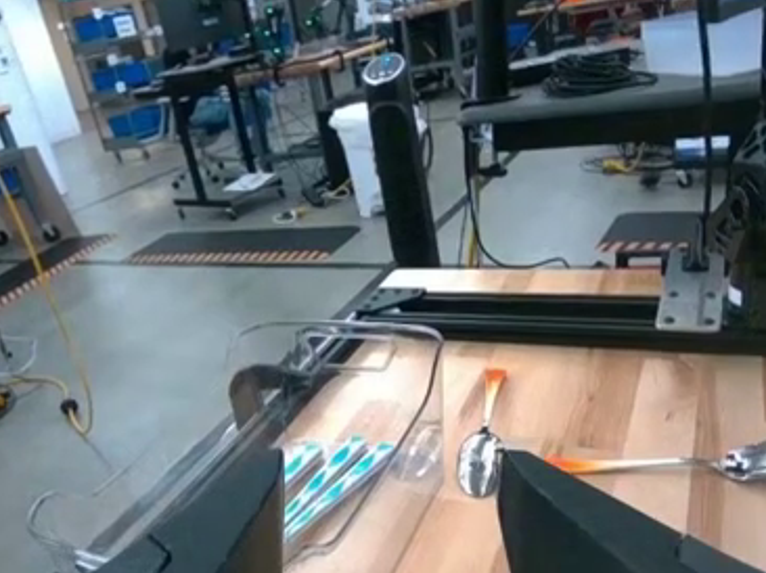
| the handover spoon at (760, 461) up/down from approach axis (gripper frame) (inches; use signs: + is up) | -6.0 |
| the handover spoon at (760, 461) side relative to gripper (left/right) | right |
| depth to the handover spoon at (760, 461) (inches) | 17.0 |
